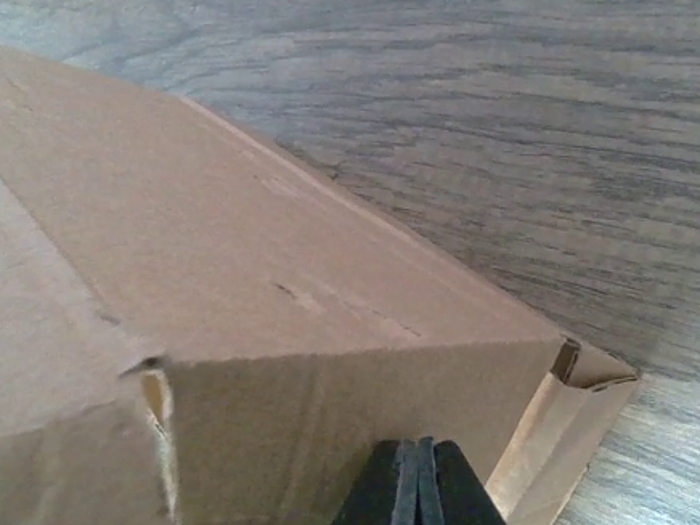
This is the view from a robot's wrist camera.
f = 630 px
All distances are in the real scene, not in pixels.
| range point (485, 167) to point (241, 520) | 0.153 metres |
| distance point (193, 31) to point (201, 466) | 0.307 metres |
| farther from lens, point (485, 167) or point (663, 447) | point (485, 167) |
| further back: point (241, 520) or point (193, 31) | point (193, 31) |
